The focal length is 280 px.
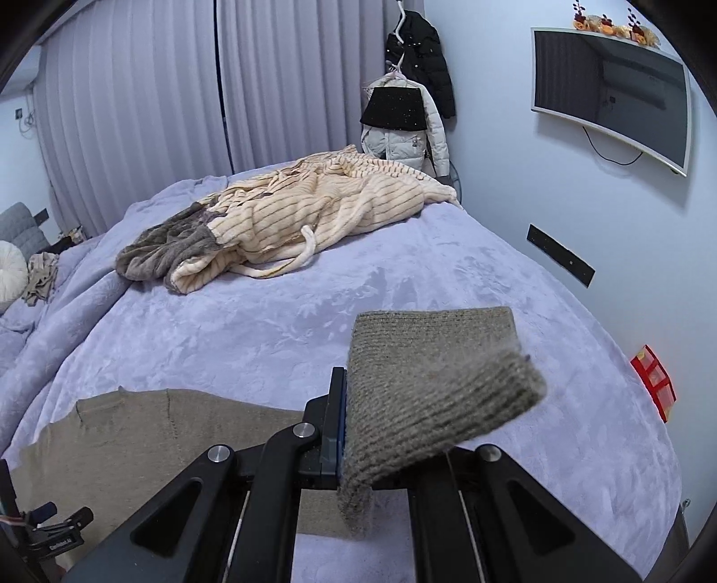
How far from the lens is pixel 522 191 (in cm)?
107.8

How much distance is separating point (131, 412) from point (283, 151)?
62.54 inches

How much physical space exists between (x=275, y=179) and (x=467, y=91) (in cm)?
128.7

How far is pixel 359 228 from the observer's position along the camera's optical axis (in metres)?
0.566

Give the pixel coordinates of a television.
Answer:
(613, 89)

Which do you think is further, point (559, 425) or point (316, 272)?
point (316, 272)

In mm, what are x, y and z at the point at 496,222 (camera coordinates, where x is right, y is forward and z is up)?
(815, 1335, 469)

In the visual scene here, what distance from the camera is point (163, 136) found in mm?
1105

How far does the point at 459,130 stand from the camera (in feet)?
4.362

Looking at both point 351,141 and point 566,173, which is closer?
point 566,173

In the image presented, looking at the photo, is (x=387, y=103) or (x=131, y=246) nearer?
(x=131, y=246)

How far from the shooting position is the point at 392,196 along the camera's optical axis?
58.1 cm

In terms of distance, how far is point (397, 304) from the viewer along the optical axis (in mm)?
400

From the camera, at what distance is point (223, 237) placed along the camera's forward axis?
1.425 ft

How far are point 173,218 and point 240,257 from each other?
0.415m

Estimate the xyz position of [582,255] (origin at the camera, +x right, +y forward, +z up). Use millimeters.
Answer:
(986, 848, 218)

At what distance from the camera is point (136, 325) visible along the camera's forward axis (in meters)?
0.423

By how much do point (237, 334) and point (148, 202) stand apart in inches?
46.76
